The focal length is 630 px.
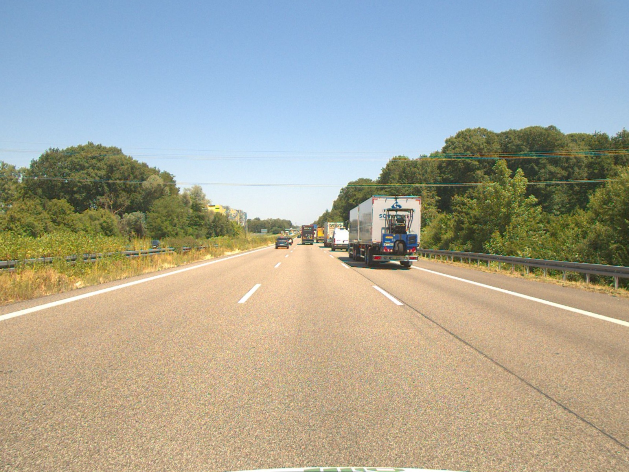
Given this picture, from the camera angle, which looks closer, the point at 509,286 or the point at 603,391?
the point at 603,391

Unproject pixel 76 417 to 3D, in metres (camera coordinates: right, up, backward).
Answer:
(-2.00, -1.45, -5.37)

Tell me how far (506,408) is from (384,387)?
1.28 metres

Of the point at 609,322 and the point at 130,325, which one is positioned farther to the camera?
the point at 609,322

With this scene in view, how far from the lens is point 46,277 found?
1792 centimetres

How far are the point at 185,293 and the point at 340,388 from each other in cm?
1124

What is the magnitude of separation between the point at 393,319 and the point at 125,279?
13.1 meters

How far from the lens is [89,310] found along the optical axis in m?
12.9

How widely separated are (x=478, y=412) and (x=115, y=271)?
1992 cm

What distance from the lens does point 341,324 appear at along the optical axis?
1120 cm

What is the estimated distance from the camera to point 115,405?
18.9 feet

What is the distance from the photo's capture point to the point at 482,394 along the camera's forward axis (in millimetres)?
6272

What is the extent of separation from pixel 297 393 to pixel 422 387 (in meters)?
1.37

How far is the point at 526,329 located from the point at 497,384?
14.3ft

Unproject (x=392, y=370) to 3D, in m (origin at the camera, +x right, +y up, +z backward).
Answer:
(0.90, -1.49, -7.36)

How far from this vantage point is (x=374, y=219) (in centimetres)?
3174

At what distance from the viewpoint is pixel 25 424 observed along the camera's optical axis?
5.12m

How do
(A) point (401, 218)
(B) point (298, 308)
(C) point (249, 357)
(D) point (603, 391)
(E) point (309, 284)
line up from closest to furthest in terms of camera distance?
(D) point (603, 391) < (C) point (249, 357) < (B) point (298, 308) < (E) point (309, 284) < (A) point (401, 218)

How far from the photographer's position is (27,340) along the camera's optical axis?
9311 mm

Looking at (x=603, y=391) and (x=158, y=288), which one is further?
(x=158, y=288)

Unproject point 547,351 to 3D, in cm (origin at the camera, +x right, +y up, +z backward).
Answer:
(322, -151, -875)

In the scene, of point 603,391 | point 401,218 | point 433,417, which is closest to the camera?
point 433,417

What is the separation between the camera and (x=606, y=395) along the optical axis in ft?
20.5
